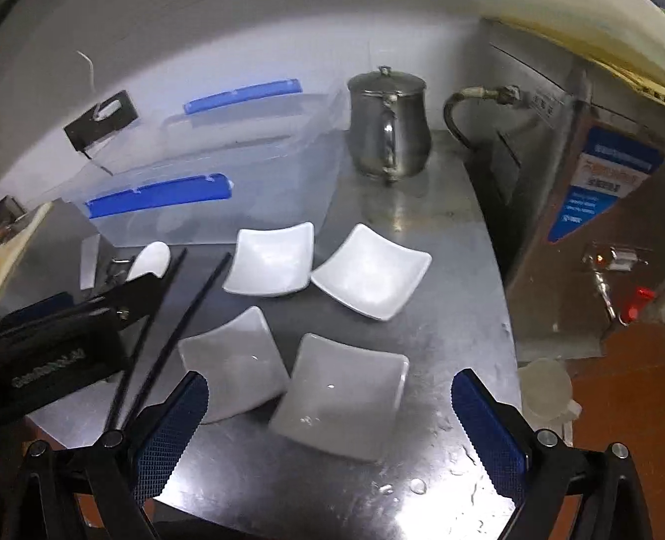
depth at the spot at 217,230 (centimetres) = 35
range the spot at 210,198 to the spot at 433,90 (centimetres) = 40
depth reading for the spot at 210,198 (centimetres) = 28
